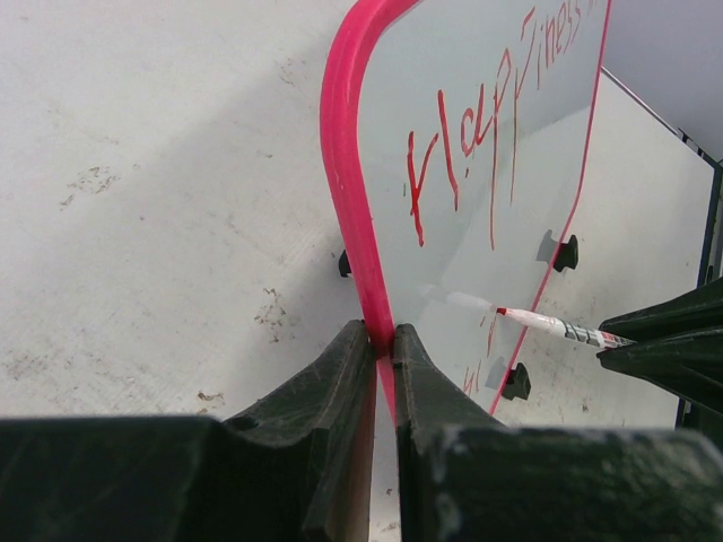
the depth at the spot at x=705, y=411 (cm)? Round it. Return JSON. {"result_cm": 43}
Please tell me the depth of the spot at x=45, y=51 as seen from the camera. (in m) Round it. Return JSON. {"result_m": 0.35}
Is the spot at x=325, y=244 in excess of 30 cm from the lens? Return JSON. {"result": true}
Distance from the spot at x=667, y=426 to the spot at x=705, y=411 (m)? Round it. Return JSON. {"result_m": 0.05}
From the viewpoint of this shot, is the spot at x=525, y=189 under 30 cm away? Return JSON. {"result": true}
